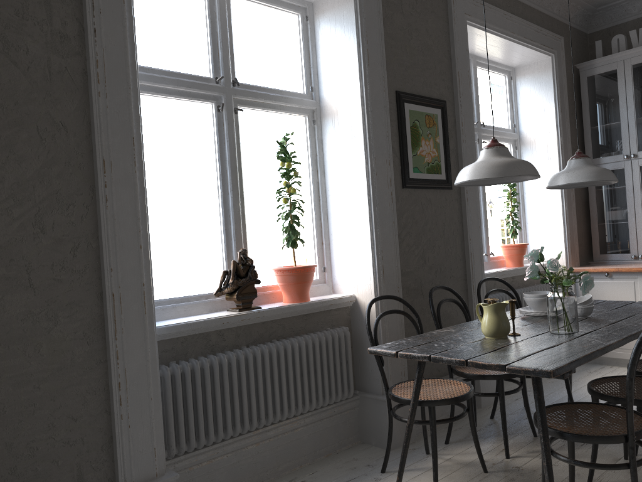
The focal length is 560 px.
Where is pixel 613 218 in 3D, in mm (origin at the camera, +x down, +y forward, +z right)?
(-205, 5124, 2477)

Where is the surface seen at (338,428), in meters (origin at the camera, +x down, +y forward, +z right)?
(1.12, 3.30, -0.04)

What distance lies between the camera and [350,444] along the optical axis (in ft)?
11.0

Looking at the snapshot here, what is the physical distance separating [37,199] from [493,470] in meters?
2.46

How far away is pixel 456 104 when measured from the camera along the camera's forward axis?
3.93 metres

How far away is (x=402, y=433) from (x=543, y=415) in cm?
134

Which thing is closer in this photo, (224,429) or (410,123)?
(224,429)

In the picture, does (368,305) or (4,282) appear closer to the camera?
(4,282)

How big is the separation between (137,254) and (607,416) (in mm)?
2045

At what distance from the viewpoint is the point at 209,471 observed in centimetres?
270

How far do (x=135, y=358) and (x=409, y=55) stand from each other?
8.24 feet

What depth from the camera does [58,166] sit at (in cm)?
212

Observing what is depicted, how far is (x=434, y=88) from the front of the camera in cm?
378

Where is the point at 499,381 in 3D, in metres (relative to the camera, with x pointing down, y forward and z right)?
(0.77, 3.05, 0.85)

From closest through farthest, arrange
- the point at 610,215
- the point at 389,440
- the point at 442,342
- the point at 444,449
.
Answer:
1. the point at 442,342
2. the point at 389,440
3. the point at 444,449
4. the point at 610,215

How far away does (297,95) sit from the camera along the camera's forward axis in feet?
11.4

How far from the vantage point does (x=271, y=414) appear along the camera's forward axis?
9.40ft

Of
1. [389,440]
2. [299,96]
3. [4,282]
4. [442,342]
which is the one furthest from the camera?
[299,96]

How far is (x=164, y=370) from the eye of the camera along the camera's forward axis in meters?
2.50

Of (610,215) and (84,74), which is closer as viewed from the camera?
(84,74)

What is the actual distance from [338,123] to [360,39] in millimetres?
504

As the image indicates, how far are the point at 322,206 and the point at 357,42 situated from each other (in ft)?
3.30

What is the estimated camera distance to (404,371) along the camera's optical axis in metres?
3.38
